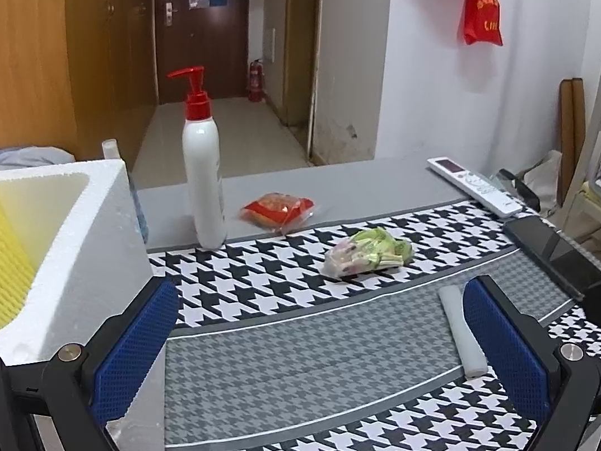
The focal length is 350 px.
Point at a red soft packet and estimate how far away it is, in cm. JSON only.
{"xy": [278, 211], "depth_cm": 41.9}
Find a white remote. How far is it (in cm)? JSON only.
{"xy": [477, 187], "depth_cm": 50.4}
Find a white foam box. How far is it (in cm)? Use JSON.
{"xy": [93, 264], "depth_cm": 14.1}
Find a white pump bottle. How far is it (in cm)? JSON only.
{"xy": [205, 175], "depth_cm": 33.7}
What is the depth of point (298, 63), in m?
2.725
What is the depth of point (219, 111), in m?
3.331
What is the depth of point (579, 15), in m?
1.590
